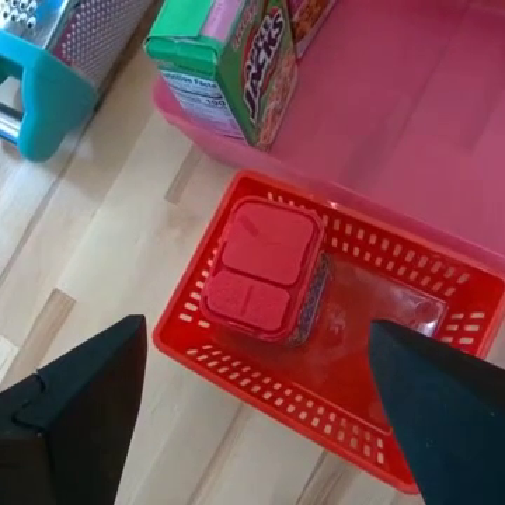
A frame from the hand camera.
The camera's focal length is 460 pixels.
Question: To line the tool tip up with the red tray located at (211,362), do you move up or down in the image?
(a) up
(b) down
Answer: b

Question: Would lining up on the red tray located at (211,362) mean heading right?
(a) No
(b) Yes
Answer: a

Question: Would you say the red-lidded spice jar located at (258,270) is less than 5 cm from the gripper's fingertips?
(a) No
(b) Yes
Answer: a

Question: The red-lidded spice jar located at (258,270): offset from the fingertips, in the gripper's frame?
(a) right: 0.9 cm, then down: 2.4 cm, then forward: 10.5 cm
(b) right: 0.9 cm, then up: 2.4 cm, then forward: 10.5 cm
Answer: a

